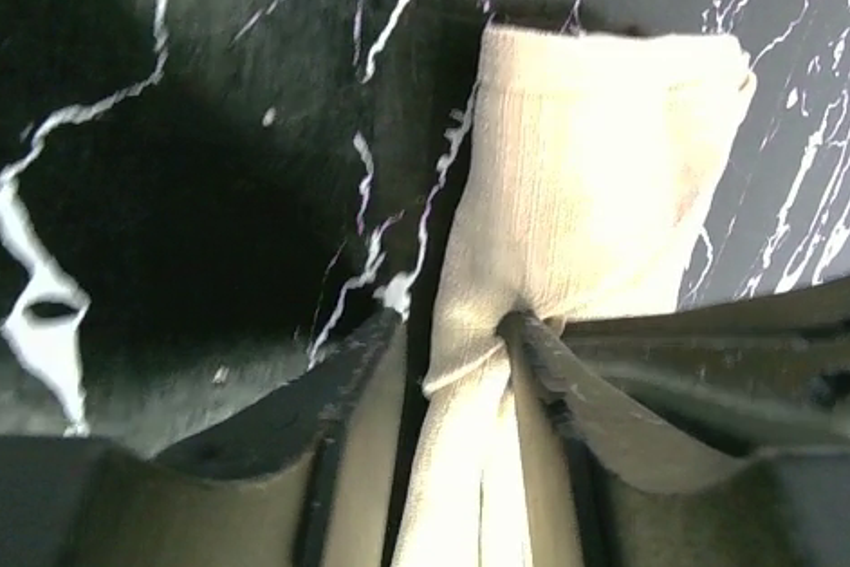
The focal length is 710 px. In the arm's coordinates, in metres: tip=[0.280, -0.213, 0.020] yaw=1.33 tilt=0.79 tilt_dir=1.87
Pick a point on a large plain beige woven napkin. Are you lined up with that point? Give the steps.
Large plain beige woven napkin: pixel (601, 132)
Going straight down, the gripper lands at: (442, 320)
Gap right in the image: about 0.029 m
Gap up in the image: about 0.040 m
Image right, in the arm's axes = (cos(yaw), sin(yaw)) = (cos(1.33), sin(1.33)) = (0.238, 0.971)
Image up, in the arm's axes = (-sin(yaw), cos(yaw)) = (-0.971, 0.238)
Move = gap right * image right + gap up * image up = 0.029 * (0.238, 0.971) + 0.040 * (-0.971, 0.238) = (-0.032, 0.038) m
Goal = tip + move = (0.280, -0.213) + (-0.032, 0.038) = (0.248, -0.175) m
Length of the move = sqrt((-0.032)^2 + 0.038^2) = 0.050 m
Lined up (within 0.02 m)? 0.050 >= 0.02, so no
